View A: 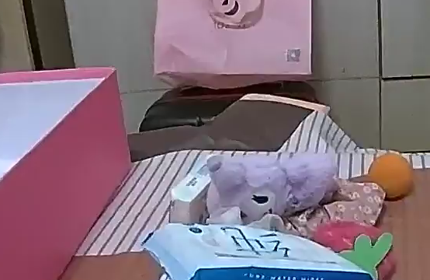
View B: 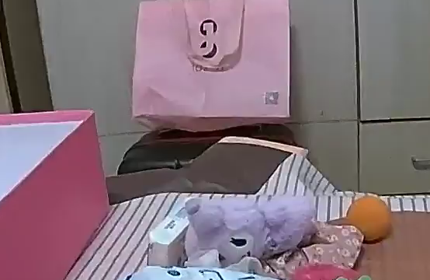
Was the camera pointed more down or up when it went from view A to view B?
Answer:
up
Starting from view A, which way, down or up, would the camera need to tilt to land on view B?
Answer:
up
